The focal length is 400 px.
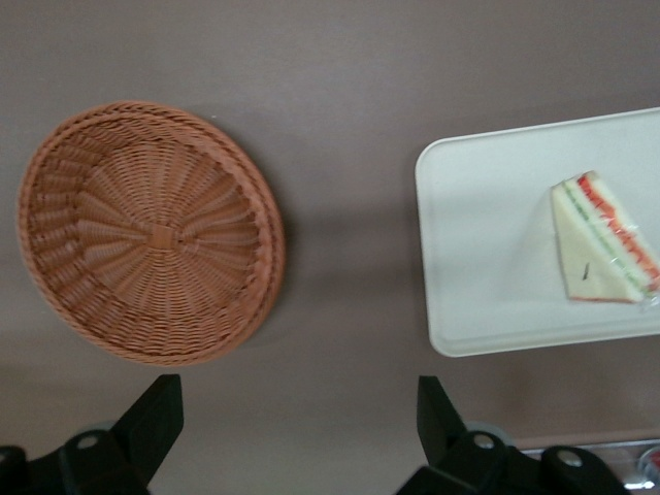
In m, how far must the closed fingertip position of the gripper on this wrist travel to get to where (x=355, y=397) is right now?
0.398

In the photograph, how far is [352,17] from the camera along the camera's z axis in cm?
41.0

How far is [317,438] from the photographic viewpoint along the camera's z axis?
55.4 cm

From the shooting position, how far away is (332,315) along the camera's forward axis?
1.644 ft

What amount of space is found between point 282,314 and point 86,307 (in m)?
0.231

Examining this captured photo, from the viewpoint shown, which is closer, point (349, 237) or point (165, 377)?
point (165, 377)

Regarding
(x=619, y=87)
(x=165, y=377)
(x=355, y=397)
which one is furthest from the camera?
(x=355, y=397)

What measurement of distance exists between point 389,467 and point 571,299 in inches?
13.15

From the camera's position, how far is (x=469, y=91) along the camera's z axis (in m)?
0.425

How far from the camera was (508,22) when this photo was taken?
0.406 metres

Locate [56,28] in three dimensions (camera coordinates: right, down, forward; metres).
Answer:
(-0.294, -0.239, 0.424)

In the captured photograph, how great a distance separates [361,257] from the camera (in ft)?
1.572

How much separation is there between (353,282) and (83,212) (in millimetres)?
328

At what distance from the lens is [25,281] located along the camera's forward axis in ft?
1.661

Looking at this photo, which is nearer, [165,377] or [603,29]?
[165,377]

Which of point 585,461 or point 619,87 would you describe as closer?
point 585,461

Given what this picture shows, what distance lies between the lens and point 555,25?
0.405 meters

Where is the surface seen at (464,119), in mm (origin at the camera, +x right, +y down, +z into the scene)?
(143, -145, 433)

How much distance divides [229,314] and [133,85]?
0.910 feet

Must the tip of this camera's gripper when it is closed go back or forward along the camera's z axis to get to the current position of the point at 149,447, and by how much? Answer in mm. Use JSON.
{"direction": "back", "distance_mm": 43}

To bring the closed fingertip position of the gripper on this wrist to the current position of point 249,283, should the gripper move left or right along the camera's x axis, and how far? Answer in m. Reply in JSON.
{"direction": "left", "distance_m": 0.086}

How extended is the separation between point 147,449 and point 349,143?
378 mm

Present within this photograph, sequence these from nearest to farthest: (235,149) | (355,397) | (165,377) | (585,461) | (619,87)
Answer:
(585,461) → (165,377) → (235,149) → (619,87) → (355,397)

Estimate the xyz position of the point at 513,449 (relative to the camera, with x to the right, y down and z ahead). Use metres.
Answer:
(0.048, 0.052, 0.106)

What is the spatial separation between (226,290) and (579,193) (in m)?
0.413

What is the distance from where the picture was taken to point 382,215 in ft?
1.524

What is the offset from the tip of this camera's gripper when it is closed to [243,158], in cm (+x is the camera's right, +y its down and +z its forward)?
(-7.5, -14.6, 22.9)
